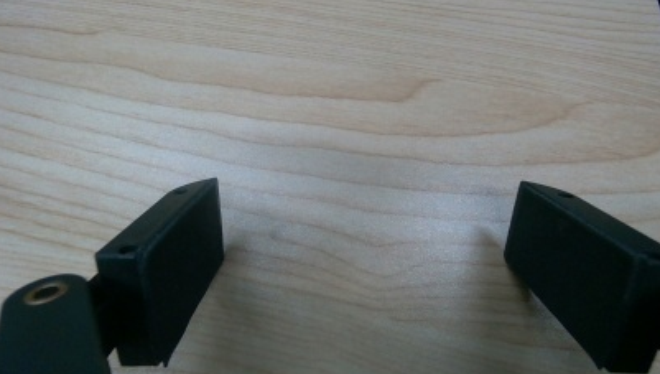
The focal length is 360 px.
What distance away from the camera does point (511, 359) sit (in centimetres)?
8.9

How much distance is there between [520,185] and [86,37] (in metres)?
0.165

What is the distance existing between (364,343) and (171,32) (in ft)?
0.443

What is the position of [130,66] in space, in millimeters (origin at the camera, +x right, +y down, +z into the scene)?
(-75, -45, 134)

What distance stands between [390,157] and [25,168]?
0.118 meters

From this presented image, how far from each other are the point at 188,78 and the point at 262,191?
0.056 metres

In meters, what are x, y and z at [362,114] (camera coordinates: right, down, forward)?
(0.011, -0.025, 0.123)

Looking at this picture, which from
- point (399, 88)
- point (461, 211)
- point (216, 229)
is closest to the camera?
point (216, 229)

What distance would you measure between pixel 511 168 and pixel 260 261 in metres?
0.082

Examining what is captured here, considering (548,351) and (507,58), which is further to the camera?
(507,58)

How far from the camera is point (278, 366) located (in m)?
0.089

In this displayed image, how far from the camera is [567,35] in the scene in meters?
0.139

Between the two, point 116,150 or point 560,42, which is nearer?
point 116,150

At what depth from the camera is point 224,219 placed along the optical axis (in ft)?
0.349

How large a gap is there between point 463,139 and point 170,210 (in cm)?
9.1

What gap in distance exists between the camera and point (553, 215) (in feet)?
0.243

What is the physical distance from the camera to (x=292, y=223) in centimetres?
10.5

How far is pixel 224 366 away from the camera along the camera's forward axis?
8.9 cm

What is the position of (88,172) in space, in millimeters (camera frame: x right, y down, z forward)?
(-77, -5, 113)

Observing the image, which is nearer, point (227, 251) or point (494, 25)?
point (227, 251)

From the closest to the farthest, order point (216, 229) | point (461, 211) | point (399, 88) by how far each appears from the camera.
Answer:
point (216, 229), point (461, 211), point (399, 88)

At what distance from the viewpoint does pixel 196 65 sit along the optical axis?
0.439ft

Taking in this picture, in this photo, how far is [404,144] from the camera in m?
0.117
